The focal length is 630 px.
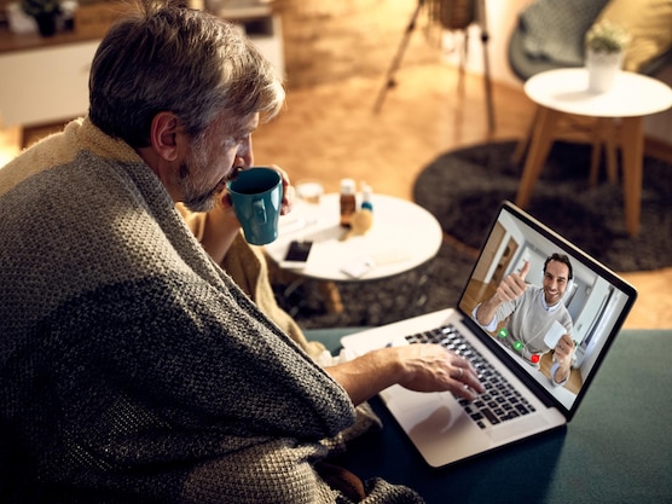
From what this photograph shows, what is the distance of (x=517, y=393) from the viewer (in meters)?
1.15

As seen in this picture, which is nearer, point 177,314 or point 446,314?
point 177,314

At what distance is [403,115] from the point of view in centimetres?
400

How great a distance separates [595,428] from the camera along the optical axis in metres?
1.13

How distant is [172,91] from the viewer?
826 millimetres

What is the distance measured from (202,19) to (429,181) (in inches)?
92.0

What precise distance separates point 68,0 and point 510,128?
2719 millimetres

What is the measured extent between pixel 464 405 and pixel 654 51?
2.52 meters

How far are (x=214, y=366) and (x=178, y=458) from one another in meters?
0.14

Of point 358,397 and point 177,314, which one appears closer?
point 177,314

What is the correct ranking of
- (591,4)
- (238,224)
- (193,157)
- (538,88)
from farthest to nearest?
(591,4) > (538,88) > (238,224) > (193,157)

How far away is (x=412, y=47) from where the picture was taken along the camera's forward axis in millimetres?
4751

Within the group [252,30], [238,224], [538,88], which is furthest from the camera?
[252,30]

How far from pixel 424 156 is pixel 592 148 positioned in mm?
857

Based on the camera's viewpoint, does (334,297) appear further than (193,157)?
Yes

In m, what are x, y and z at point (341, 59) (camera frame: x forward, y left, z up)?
(4.55, -0.04, 1.38)

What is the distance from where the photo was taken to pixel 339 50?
4.52m

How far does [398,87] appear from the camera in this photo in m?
4.45

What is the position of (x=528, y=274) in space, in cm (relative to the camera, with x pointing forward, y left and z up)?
(113, -34, -4)

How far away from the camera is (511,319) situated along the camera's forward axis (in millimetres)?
1158

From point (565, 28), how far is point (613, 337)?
283cm

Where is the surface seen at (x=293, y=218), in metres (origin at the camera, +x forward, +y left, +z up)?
(1.94, 0.13, 0.10)

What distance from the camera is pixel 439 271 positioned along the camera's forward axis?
2431 millimetres
